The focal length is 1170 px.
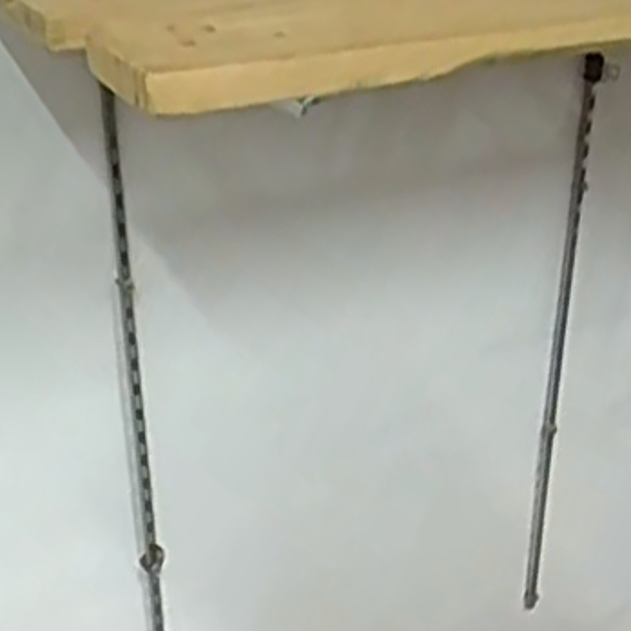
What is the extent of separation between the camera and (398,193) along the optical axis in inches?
45.56

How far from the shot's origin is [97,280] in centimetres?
97.9

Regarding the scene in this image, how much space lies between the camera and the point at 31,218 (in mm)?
937

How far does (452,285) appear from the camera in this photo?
123.2 cm

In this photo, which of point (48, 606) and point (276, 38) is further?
point (48, 606)

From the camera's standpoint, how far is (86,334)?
990 millimetres

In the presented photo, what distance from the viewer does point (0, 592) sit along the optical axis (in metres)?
1.061

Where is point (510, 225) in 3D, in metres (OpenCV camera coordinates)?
(0.206, -0.094, 1.238)

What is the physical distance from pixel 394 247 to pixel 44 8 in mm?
540

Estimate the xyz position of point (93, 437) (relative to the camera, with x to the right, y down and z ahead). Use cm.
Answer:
(-19.2, 10.7, 102.0)

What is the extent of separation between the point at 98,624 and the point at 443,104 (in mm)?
603

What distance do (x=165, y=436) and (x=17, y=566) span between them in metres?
0.222

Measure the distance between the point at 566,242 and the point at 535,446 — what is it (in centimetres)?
26.6

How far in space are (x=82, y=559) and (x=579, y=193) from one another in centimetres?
62.2

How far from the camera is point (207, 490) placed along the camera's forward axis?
4.110ft

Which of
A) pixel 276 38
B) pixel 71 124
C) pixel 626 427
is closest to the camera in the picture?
pixel 276 38

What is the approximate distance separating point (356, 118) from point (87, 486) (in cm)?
41.2

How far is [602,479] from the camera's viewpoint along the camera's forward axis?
1.536 metres

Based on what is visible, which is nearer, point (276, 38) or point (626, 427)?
point (276, 38)

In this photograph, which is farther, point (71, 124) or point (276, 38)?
point (71, 124)

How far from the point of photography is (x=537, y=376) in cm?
133.4

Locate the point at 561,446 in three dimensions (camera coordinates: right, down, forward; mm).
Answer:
(316, 169, 1485)

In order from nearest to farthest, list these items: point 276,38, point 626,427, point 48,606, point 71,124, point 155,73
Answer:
point 155,73, point 276,38, point 71,124, point 48,606, point 626,427
